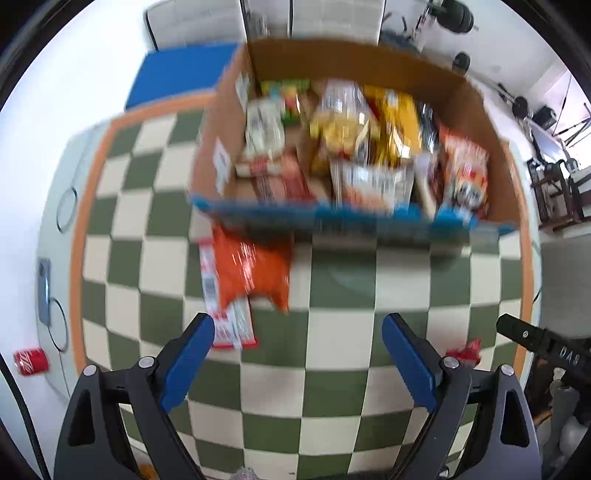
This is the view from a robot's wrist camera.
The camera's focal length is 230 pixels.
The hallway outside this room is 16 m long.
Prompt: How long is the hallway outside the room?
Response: The hallway is 16 m long.

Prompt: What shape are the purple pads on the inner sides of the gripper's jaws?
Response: The pads are blue, not purple, and they look like flat rectangular strips.

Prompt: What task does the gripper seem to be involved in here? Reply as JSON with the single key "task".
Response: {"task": "moving packets between the table and a cardboard box"}

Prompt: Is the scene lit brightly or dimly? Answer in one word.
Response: Brightly

Prompt: How far is the checkered table at (x=332, y=295) to the orange packet at (x=251, y=270), in mm? Answer in a sentence.
Response: The segment joining the checkered table at (x=332, y=295) and the orange packet at (x=251, y=270) has a length of 93 millimeters.

Prompt: Estimate the distance that separates the red-and-white packet at (x=229, y=325) and the spot at (x=326, y=149). In mm, please. Answer in a sentence.
Response: The vector from the red-and-white packet at (x=229, y=325) to the spot at (x=326, y=149) has a length of 219 millimeters.

Prompt: Is the gap between the camera and the checkered table at (x=332, y=295) smaller than 200 millimeters? (yes/no)
Response: no

